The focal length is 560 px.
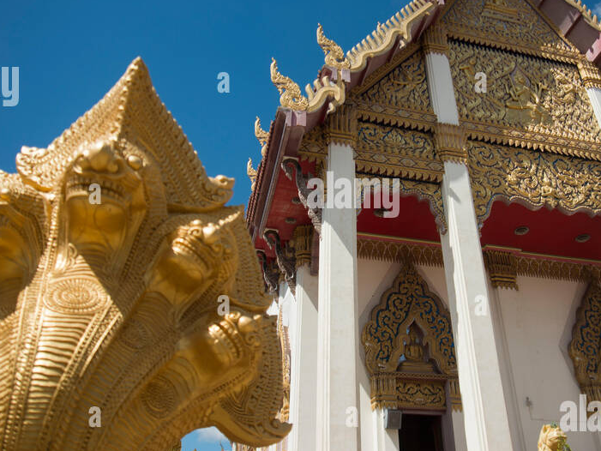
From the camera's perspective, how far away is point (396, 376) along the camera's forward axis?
22.1ft

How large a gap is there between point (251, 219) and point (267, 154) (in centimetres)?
135

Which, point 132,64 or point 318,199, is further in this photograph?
point 318,199

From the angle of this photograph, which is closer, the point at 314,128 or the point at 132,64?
the point at 132,64

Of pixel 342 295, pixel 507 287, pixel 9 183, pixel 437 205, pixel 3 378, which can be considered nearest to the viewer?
pixel 3 378

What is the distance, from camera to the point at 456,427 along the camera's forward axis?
655cm

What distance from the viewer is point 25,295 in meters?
1.30

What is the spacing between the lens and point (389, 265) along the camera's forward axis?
756 centimetres

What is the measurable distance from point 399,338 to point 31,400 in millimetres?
6220

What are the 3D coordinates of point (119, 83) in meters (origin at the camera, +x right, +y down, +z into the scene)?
(-0.45, -0.36, 1.48)

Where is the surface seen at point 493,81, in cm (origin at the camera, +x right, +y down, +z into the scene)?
(258, -193, 729)

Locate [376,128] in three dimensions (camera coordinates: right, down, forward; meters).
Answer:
(0.87, -1.09, 6.26)

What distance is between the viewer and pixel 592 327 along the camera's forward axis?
7805 millimetres

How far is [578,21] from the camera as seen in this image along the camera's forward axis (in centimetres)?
797

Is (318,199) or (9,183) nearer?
(9,183)

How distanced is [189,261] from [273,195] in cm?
540

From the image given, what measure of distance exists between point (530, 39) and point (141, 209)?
8.10m

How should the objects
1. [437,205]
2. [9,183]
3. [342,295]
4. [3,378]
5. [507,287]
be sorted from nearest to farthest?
[3,378] → [9,183] → [342,295] → [437,205] → [507,287]

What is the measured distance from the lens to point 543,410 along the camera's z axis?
23.1ft

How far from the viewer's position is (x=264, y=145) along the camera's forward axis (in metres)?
7.66

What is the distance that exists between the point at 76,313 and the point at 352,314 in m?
3.86

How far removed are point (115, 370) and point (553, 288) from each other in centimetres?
811

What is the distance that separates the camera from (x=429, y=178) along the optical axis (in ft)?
19.8
